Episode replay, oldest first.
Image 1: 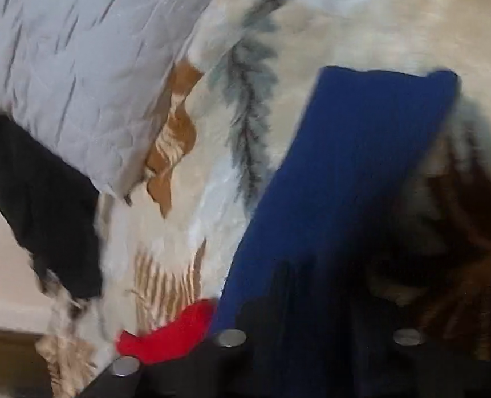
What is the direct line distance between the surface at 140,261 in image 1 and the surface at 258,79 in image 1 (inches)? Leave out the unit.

8.9

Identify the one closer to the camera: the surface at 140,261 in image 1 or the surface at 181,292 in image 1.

surface at 181,292 in image 1

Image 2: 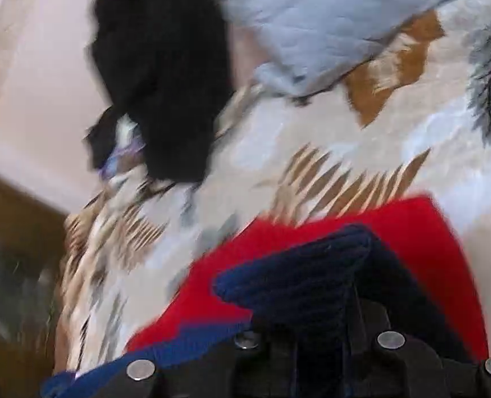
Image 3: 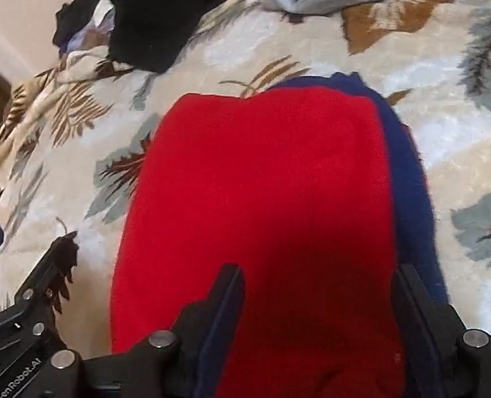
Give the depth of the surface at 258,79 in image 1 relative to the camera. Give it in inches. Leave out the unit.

8.0

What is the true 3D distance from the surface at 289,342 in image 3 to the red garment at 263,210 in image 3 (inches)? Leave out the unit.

2.8

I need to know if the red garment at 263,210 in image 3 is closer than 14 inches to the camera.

yes

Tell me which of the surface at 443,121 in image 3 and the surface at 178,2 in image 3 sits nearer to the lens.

surface at 443,121 in image 3

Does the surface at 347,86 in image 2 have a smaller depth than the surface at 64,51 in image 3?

yes

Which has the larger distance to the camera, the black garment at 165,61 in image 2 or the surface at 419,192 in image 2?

black garment at 165,61 in image 2

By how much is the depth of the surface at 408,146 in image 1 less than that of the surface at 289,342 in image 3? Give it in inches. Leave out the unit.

1.3

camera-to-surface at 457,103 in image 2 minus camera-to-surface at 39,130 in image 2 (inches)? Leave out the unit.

-33.1

